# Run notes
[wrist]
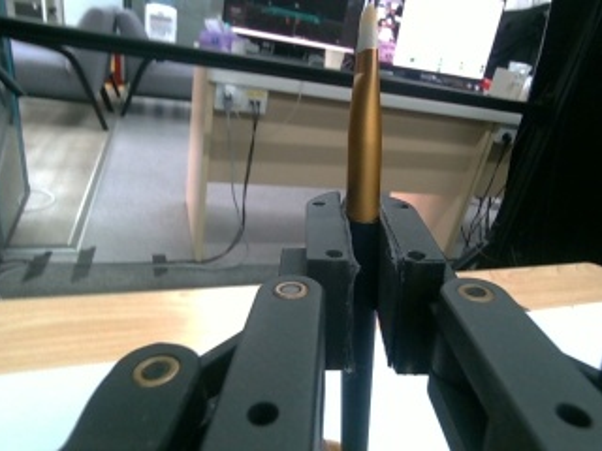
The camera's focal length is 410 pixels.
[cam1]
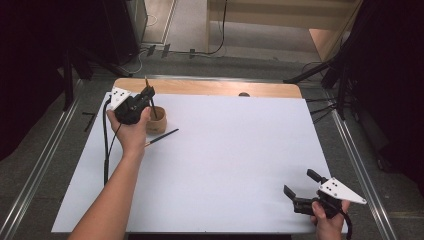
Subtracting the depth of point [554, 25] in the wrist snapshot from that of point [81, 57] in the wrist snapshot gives 1.6 metres.
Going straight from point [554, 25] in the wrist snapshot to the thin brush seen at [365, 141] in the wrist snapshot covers 1.4 metres.
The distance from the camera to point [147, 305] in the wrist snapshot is 0.4 metres.
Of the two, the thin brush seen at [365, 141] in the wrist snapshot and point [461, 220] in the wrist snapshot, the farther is point [461, 220] in the wrist snapshot.
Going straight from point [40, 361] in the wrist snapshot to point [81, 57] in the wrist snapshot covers 3.1 metres.
